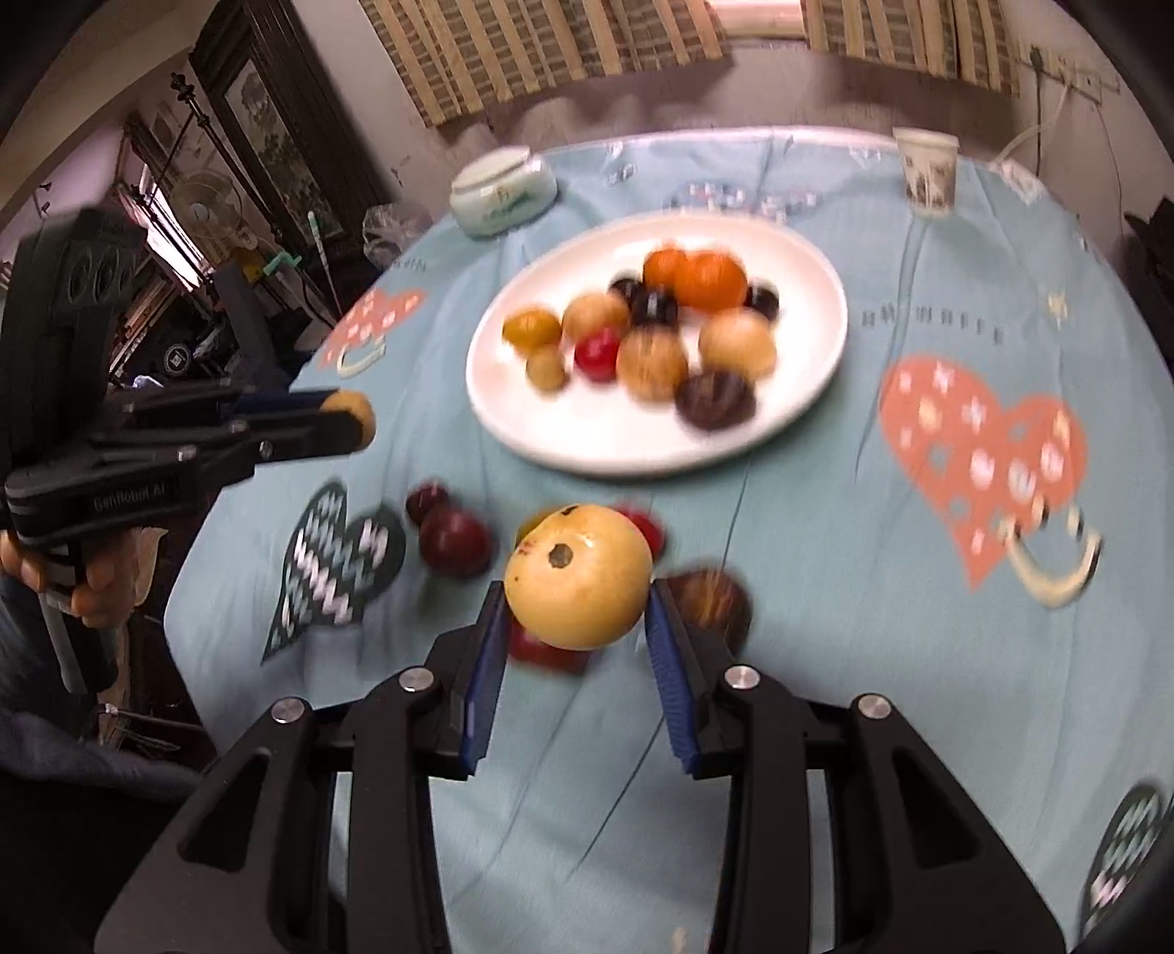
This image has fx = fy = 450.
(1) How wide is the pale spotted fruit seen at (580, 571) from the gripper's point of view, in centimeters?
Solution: 3.7 cm or so.
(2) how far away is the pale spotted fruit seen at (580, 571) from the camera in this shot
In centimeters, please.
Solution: Looks like 10.1 cm.
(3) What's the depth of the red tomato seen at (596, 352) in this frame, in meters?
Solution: Somewhere near 0.263 m.
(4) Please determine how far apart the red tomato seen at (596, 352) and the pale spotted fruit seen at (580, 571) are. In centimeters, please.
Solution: It comes to 19.0 cm.
